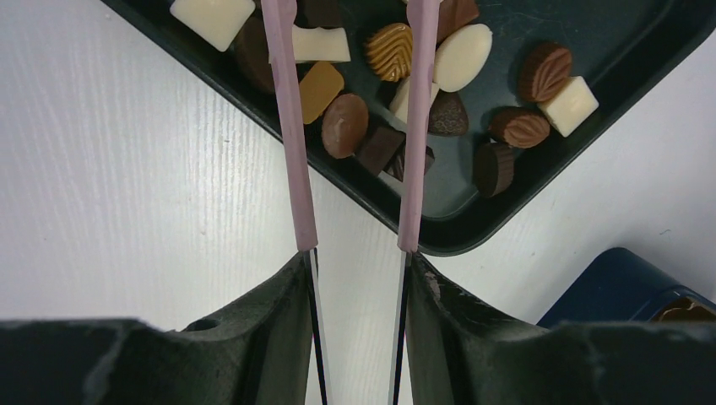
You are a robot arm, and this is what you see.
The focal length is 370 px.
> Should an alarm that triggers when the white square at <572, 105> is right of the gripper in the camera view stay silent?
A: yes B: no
B
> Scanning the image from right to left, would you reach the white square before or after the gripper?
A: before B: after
A
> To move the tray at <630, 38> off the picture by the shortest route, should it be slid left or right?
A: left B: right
B
